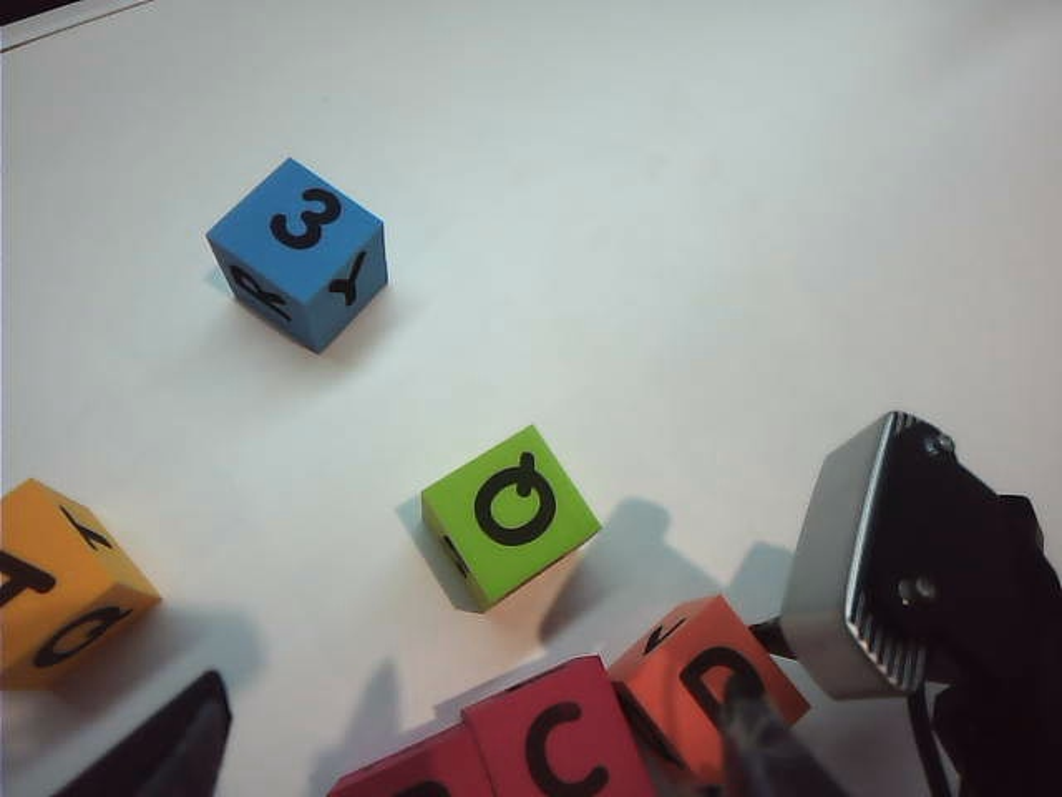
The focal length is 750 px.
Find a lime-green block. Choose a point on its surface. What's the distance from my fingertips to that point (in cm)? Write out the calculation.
Where the fingertips would meet: at (471, 702), depth: about 9.5 cm
Lime-green block: at (506, 513), depth: about 28.5 cm
Ahead = object depth - fingertip depth = 28.5 - 9.5 = 19.0 cm
Right of the fingertips: about -0.5 cm
Down from the fingertips: about 0.5 cm
Distance = sqrt(ahead^2 + right^2 + down^2) = sqrt(19.0^2 + (-0.5)^2 + 0.5^2) = 19.0 cm
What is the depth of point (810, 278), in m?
0.40
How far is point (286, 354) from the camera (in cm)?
34.5
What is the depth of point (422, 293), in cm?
36.6
